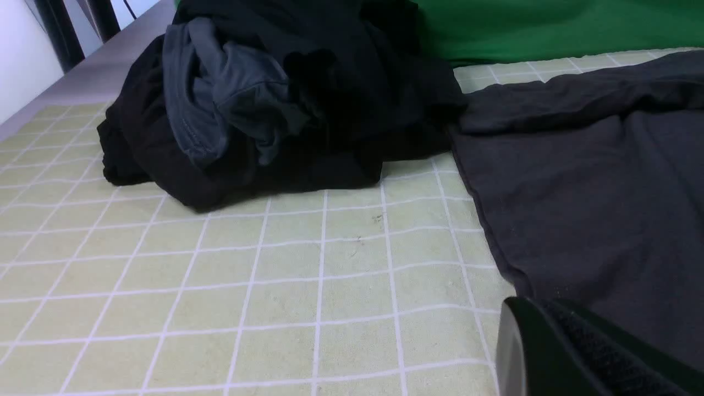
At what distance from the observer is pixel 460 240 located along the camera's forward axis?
356 millimetres

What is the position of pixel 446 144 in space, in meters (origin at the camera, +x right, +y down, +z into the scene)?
(0.085, -0.055, 0.457)

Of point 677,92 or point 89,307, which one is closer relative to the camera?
point 89,307

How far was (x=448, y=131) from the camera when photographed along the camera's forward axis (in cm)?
46.3

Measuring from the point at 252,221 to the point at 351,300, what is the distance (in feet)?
0.403

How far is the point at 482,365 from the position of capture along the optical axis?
267mm

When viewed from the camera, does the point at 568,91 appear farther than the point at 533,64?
No

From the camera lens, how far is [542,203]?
36.7 cm

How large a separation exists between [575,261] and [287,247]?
19.5cm

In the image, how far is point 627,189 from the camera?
364mm

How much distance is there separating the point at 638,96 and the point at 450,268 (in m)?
0.269

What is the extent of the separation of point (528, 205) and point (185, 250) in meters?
0.260

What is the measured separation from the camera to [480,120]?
45.9 centimetres

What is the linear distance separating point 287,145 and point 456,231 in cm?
15.1

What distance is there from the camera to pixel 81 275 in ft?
1.196

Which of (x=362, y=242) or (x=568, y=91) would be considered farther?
(x=568, y=91)

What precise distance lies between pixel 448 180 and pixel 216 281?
0.204 metres

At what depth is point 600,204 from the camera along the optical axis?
1.165ft

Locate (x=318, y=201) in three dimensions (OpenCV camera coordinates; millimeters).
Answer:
(-30, -2, 414)

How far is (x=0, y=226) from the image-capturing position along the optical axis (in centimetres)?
42.7

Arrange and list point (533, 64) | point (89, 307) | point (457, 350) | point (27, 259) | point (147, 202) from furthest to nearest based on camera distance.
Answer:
point (533, 64) → point (147, 202) → point (27, 259) → point (89, 307) → point (457, 350)

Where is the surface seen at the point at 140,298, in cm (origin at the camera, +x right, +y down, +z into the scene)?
(-14.5, 6.4, 33.8)

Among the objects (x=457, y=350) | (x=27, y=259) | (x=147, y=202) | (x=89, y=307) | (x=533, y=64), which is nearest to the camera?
(x=457, y=350)
